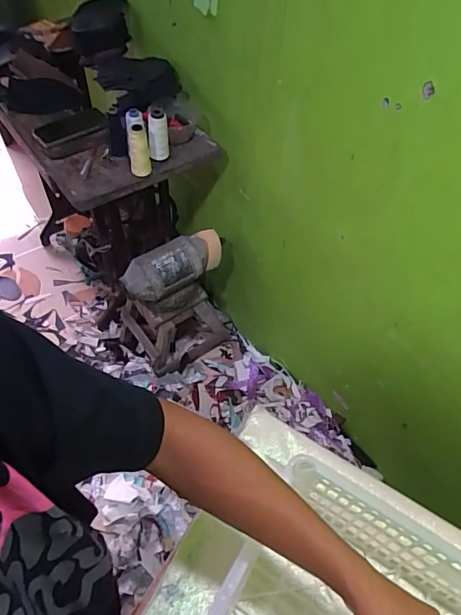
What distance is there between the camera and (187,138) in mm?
1114

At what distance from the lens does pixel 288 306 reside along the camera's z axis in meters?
1.362

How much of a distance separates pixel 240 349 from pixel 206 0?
3.343 feet

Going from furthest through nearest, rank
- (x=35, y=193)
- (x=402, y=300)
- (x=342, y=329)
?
(x=35, y=193), (x=342, y=329), (x=402, y=300)

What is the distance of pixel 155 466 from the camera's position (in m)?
0.390

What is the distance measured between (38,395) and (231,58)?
0.981m

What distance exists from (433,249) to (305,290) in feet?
1.666

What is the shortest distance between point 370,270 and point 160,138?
556 mm

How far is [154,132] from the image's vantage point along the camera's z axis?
0.998 metres

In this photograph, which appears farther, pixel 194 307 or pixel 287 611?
pixel 194 307

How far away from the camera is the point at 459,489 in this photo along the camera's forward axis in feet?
3.047

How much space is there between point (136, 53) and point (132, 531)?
1348mm

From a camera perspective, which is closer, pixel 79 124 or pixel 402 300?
pixel 402 300

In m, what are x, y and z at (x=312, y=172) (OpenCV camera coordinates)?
(0.191, -0.312, 1.023)

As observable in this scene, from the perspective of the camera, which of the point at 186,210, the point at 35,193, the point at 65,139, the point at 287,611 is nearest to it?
the point at 287,611

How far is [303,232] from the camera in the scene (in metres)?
1.153

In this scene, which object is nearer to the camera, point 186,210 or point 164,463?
point 164,463

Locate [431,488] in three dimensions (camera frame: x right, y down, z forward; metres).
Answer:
(0.451, 0.406, 0.990)

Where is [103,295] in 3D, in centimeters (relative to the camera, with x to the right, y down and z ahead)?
(-47.4, -4.4, 165.5)

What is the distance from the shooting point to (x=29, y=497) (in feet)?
0.973

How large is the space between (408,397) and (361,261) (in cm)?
31.8

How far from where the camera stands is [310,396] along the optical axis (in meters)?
1.339

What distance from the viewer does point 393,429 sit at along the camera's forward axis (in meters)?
1.064
